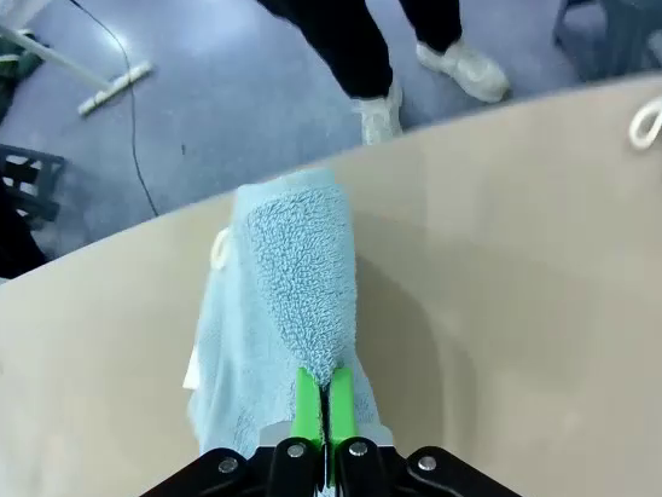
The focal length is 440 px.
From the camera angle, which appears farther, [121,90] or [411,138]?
[121,90]

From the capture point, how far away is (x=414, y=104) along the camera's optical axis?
48.32 inches

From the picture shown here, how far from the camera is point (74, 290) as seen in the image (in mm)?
376

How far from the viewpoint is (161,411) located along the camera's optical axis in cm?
31.0

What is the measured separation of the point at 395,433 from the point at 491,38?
127.3 cm

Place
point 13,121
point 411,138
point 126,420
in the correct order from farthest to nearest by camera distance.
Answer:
point 13,121 → point 126,420 → point 411,138

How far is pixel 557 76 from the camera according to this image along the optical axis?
1073 millimetres

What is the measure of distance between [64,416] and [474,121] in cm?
44.2

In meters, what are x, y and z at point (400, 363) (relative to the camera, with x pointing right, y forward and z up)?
(0.041, 0.250, -0.067)

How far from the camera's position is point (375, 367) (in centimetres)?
25.5

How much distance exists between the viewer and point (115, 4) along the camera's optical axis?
80.23 inches

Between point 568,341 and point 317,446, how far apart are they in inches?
6.94

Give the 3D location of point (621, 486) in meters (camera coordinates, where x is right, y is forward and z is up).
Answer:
(0.168, 0.184, -0.133)

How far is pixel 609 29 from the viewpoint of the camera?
0.79 metres

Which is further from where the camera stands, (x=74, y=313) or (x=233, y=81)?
(x=233, y=81)

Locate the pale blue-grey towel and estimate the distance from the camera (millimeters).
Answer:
(292, 298), 140 millimeters

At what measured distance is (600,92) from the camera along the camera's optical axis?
22.8 cm

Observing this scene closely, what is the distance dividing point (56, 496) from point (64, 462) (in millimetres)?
54
